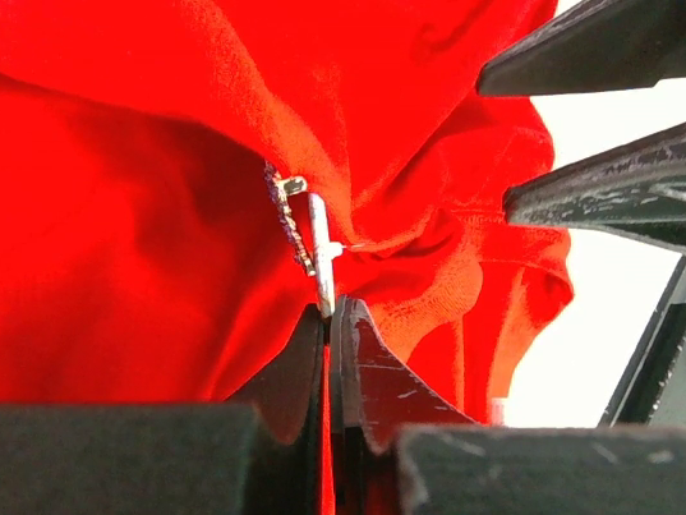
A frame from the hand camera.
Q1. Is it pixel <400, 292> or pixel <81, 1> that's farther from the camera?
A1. pixel <400, 292>

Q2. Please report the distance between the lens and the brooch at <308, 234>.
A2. 13.7 centimetres

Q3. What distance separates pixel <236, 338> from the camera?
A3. 14.7 centimetres

